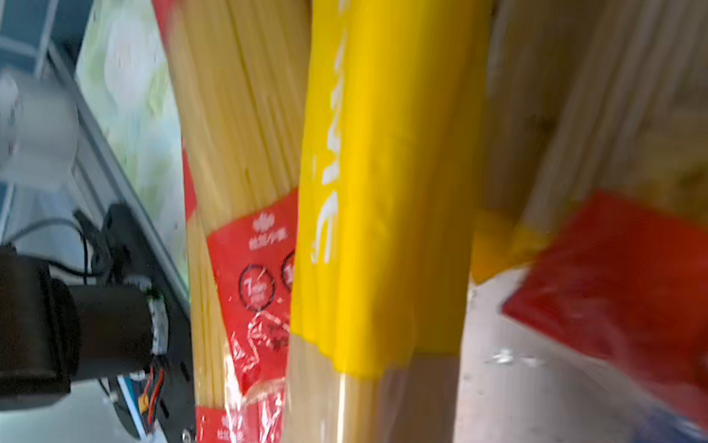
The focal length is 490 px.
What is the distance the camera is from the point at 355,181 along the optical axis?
81 mm

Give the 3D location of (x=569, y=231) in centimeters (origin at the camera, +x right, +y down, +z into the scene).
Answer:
(5.6, 0.4, 13.2)

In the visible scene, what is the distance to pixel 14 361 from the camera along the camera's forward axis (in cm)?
23.3

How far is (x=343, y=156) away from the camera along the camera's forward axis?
0.084 meters

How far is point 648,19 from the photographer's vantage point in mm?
147

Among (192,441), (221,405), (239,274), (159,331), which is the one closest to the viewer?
(239,274)

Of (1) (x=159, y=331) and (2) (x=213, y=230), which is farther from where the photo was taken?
(1) (x=159, y=331)

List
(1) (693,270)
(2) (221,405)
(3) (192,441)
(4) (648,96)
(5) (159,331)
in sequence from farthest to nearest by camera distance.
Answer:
(5) (159,331) → (3) (192,441) → (2) (221,405) → (4) (648,96) → (1) (693,270)

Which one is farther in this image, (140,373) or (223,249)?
(140,373)

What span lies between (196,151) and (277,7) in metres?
0.074

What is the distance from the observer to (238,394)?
0.812 ft

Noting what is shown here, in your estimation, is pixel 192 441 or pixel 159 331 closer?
pixel 192 441

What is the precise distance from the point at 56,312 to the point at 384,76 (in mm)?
276

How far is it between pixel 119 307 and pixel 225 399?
0.107 metres

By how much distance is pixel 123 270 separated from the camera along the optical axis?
14.54 inches

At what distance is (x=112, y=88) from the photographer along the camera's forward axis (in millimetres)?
420

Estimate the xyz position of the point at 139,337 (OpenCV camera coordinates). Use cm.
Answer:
(-14.2, 7.3, 31.3)

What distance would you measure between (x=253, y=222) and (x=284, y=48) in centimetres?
7.6

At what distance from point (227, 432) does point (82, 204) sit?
0.293 meters

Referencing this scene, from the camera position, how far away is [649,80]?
14.5 cm

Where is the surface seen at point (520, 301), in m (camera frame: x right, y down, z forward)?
(0.046, 0.022, 0.137)

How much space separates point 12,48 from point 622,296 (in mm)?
564

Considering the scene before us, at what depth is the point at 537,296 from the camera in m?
0.132
